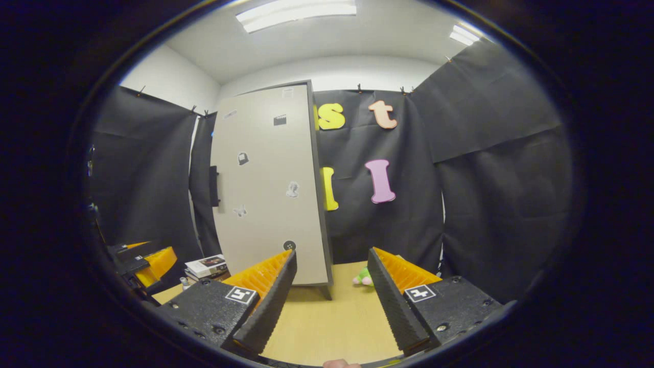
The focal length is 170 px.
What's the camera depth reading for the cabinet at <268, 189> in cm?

44.0 cm.

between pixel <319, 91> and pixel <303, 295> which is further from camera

Pixel <319, 91>.

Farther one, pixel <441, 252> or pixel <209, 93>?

Pixel <209, 93>.

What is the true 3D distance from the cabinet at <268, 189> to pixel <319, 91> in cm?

106.1 cm.

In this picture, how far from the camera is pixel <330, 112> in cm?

104.6 cm.

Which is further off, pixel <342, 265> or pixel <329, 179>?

Pixel <329, 179>.

